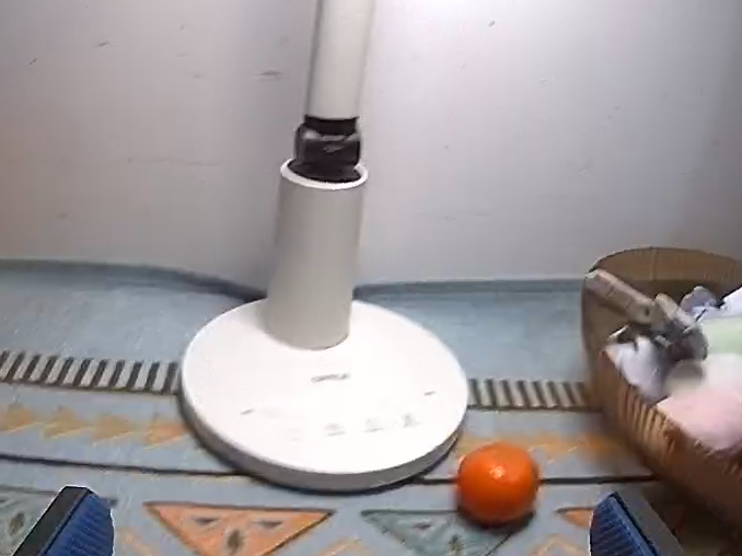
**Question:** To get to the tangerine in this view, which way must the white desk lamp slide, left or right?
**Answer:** Right.

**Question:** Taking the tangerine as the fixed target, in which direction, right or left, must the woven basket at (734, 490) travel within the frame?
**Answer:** Left.

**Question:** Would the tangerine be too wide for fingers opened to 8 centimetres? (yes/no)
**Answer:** No.

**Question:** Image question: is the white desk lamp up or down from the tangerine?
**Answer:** Up.

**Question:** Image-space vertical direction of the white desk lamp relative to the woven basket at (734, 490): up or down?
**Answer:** Up.

